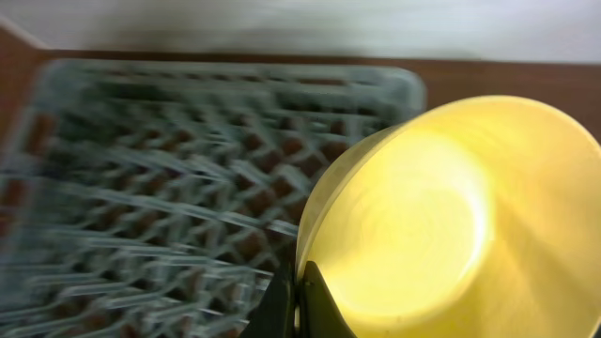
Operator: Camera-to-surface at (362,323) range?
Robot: 13.8 cm.
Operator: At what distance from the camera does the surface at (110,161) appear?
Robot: 40.7 cm.
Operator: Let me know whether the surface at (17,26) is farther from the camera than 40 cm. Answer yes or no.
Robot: Yes.
